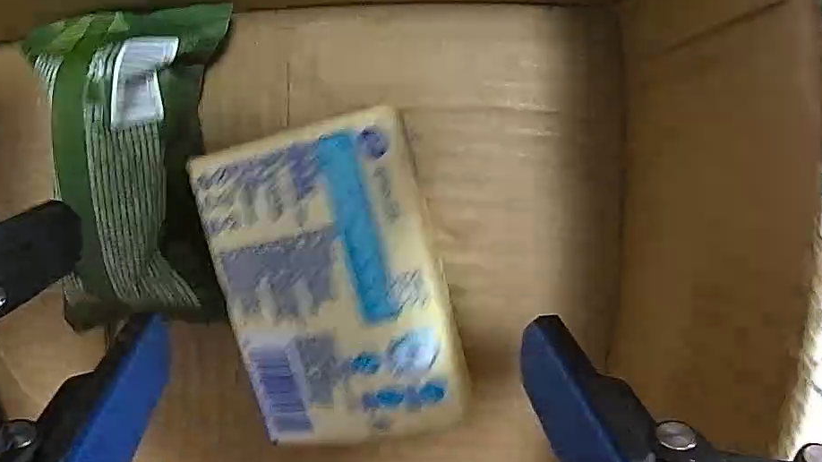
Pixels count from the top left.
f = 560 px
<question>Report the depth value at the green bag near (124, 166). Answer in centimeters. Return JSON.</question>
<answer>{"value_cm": 16}</answer>
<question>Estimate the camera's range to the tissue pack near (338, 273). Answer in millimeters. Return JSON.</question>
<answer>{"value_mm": 146}</answer>
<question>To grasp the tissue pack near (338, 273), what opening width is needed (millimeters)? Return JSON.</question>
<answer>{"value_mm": 61}</answer>
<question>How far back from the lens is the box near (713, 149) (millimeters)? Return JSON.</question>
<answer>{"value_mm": 114}</answer>
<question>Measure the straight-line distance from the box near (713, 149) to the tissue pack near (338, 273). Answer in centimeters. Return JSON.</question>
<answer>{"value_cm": 10}</answer>
